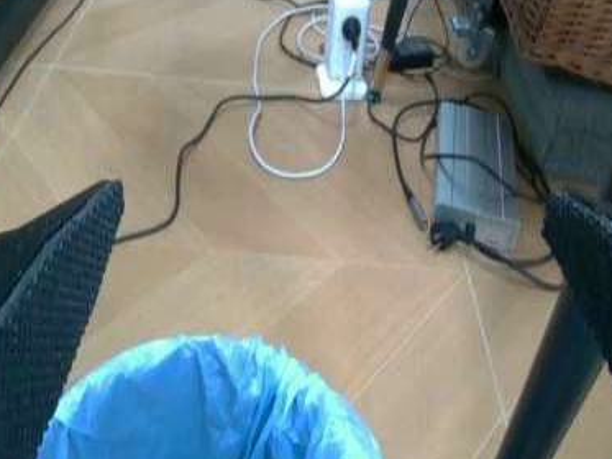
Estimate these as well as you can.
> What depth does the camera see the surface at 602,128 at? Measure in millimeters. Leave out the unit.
960
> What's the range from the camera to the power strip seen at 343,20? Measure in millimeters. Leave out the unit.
1035
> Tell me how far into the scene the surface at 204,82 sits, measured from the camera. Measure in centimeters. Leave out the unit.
110.4
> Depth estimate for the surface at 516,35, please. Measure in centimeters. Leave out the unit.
101.8
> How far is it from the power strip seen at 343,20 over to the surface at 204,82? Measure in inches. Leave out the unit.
12.1
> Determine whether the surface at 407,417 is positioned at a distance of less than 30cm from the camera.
no
